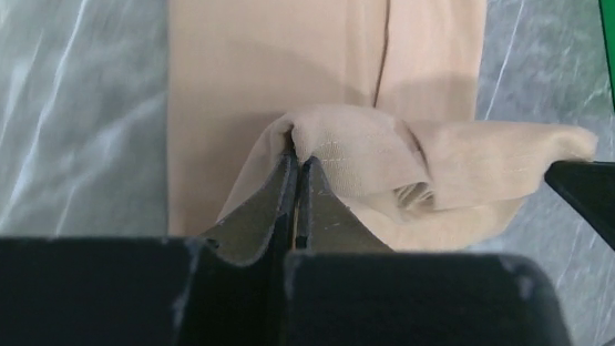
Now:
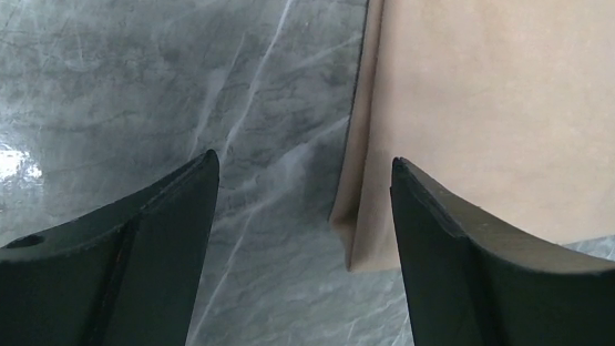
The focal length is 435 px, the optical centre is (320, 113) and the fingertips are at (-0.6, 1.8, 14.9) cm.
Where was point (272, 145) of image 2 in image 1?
[85, 125]
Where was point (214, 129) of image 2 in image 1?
[23, 112]
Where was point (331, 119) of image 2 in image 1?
[144, 96]
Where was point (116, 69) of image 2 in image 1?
out of view
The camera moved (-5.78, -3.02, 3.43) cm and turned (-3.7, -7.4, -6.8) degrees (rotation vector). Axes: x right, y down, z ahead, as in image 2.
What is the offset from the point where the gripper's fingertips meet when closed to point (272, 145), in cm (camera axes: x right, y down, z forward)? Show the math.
Match in image 1: (85, 125)
Lens distortion: small
Without the rotation = (85, 125) rotated by (3.7, 7.4, 6.8) degrees = (155, 74)
Disparity in x = 155 - 272 = -117 px
Pixels from centre = 155 - 320 = -165 px
Depth = (focal length × move right - pixels from centre × move ahead) / disparity = (435 × (-5.78) - (-165) × 3.43) / (-117) = (-2514.3 - (-565.95)) / (-117) = -1948.35 / (-117) = 16.7 cm
Right of the camera = (x - centre x) × depth / focal length = (272 - 320) × 16.7 / 435 = -1.8 cm
Down from the camera = (y - centre y) × depth / focal length = (145 - 113) × 16.7 / 435 = 1.2 cm
From the fingertips = (right, down, depth) - fingertips = (-1.8, 1.2, 16.7) - (-0.6, 1.8, 14.9) = (-1.2, -0.6, 1.8) cm
Between the fingers? maybe
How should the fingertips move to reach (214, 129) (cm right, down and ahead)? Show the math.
Match in image 1: (23, 112)
Lens distortion: small
Without the rotation = (23, 112) rotated by (3.7, 7.4, 6.8) degrees = (101, 55)
Disparity in x = 101 - 214 = -113 px
Pixels from centre = 101 - 320 = -219 px
Depth = (focal length × move right - pixels from centre × move ahead) / disparity = (435 × (-5.78) - (-219) × 3.43) / (-113) = (-2514.3 - (-751.17)) / (-113) = -1763.13 / (-113) = 15.6 cm
Right of the camera = (x - centre x) × depth / focal length = (214 - 320) × 15.6 / 435 = -3.8 cm
Down from the camera = (y - centre y) × depth / focal length = (129 - 113) × 15.6 / 435 = 0.6 cm
From the fingertips = (right, down, depth) - fingertips = (-3.8, 0.6, 15.6) - (-0.6, 1.8, 14.9) = (-3.2, -1.2, 0.7) cm
Between the fingers? maybe
